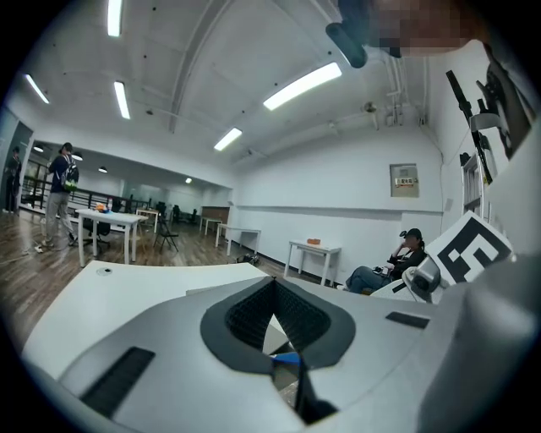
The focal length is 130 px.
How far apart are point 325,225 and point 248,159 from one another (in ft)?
11.268

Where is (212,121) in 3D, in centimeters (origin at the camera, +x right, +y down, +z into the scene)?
(-157.1, -244.2, 272.8)

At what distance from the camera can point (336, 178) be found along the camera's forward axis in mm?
2278

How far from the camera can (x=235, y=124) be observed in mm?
2811

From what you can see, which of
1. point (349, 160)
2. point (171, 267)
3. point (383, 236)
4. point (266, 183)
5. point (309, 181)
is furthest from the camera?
point (266, 183)

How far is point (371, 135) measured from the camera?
180.7 centimetres

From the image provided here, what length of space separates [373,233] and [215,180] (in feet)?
15.342

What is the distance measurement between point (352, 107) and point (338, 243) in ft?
8.405

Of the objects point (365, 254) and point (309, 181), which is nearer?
point (365, 254)

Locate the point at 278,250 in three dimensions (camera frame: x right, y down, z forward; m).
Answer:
(0.145, 0.912, 3.160)

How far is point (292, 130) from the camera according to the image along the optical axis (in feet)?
8.693

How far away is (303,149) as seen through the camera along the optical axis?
288.1 centimetres

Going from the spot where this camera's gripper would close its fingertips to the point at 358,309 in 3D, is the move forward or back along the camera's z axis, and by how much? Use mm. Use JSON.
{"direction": "back", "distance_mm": 64}

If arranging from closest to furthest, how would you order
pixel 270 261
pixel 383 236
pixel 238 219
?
pixel 383 236
pixel 270 261
pixel 238 219

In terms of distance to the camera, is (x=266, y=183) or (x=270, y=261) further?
(x=266, y=183)

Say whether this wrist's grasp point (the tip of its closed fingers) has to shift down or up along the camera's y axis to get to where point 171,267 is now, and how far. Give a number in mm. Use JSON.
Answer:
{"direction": "down", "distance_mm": 179}

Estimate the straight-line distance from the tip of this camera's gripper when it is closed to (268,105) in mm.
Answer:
2353

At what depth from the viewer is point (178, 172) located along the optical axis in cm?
338.0

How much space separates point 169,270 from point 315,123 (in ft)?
9.971

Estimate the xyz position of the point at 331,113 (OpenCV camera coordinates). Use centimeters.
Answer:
(114.9, -197.1, 198.3)

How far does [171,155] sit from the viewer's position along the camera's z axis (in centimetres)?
309.2

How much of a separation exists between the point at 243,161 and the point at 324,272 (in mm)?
4367

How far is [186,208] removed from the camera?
207.16 inches

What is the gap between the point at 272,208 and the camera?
3.486 metres

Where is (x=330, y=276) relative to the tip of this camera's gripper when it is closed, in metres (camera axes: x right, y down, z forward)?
(1.096, 1.116, 2.067)

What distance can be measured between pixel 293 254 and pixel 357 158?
7.819ft

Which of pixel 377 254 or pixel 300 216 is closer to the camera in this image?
pixel 377 254
